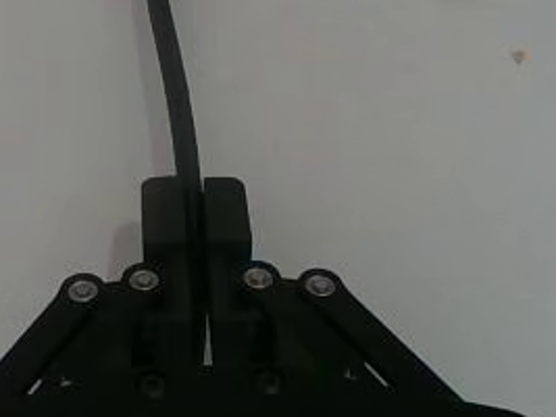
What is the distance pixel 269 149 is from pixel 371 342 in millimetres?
50

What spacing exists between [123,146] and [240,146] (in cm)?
2.7

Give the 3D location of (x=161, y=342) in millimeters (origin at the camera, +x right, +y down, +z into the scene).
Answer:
(-21, 23, 146)

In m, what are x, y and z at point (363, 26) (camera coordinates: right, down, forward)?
(0.019, -0.040, 0.181)

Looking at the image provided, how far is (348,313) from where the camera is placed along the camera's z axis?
14.7 cm

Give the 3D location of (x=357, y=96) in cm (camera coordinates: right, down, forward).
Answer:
(1.6, -2.4, 17.6)

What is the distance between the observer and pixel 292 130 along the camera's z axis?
175 mm

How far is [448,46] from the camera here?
0.179m

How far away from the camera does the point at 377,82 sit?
0.580 feet

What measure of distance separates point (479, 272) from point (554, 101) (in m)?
0.040

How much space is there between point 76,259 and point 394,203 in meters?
0.068

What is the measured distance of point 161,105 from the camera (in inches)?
7.22

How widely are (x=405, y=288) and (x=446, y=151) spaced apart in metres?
0.029

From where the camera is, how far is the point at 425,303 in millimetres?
166

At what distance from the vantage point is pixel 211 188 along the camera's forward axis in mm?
163

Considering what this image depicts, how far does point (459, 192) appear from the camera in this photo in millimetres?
170

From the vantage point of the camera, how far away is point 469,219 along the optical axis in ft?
0.555
